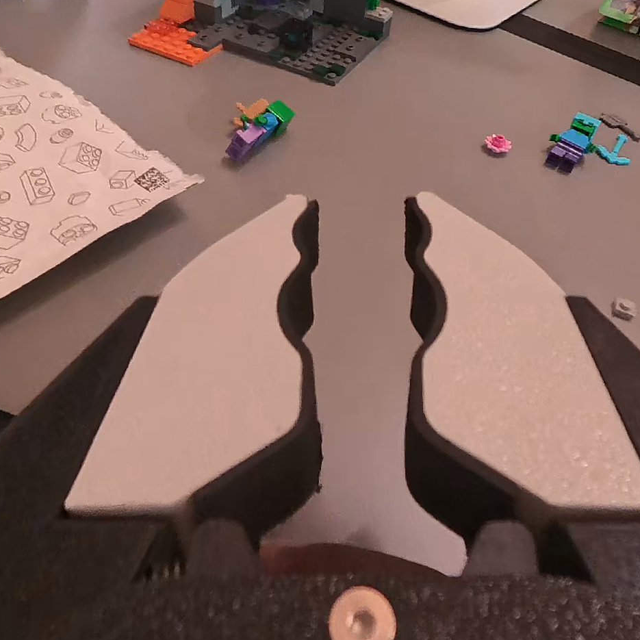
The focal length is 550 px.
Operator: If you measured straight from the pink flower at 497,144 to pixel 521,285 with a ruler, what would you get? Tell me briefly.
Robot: About 22.7 cm, straight-line.
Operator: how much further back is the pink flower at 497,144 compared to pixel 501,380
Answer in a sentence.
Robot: That's about 21.2 cm.
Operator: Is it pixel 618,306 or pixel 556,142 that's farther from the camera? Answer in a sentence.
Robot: That's pixel 556,142.
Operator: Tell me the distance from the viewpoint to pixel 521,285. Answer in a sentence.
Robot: It's 9.4 cm away.
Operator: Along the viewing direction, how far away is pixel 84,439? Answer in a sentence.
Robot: It's about 7.6 cm away.
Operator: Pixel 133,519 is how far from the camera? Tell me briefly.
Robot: Maybe 6.8 cm.
